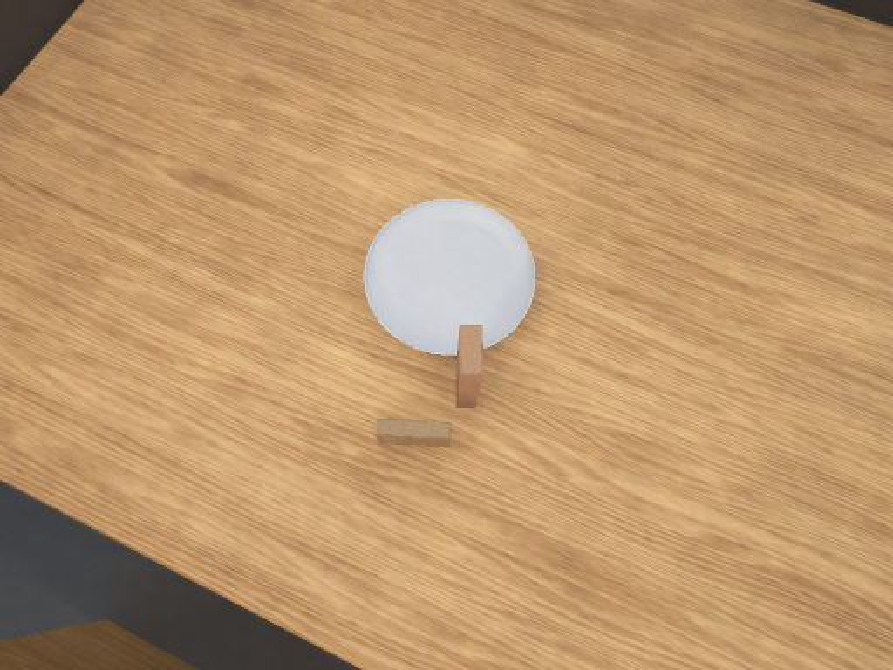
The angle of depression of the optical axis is 70 degrees.
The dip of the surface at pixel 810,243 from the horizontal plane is 0 degrees.
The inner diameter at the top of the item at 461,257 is 13.8 cm.
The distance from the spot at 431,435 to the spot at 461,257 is 16.2 cm.
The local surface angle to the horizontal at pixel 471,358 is 0 degrees.
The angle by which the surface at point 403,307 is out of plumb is 90 degrees.
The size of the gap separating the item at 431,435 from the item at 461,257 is 5.7 cm.
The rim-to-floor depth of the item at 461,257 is 1.0 cm.
